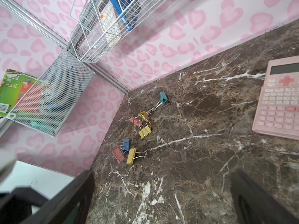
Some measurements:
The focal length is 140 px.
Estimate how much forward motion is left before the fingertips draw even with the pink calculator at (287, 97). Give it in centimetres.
17.2 cm in the pointing direction.

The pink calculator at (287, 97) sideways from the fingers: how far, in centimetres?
Approximately 23.0 cm to the right.

